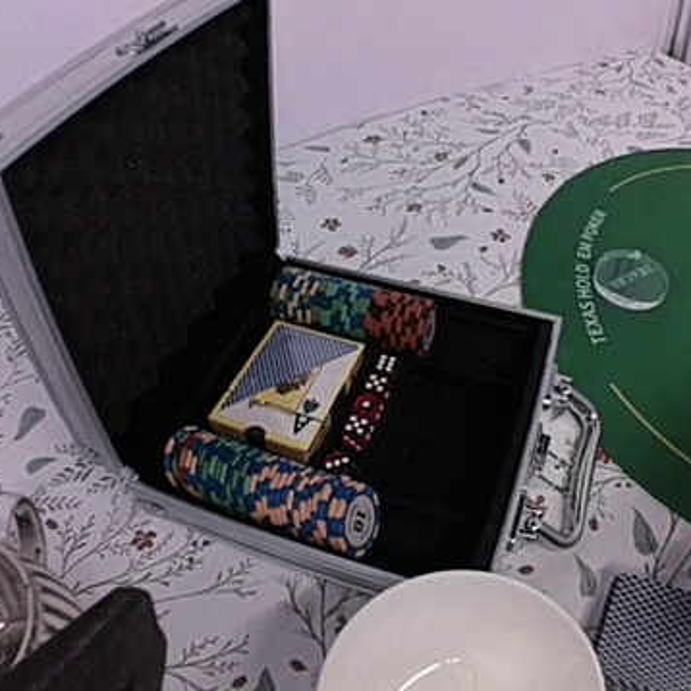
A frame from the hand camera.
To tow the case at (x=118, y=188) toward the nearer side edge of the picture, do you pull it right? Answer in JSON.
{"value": "no"}
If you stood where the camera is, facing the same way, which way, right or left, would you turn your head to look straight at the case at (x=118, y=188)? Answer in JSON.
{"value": "left"}
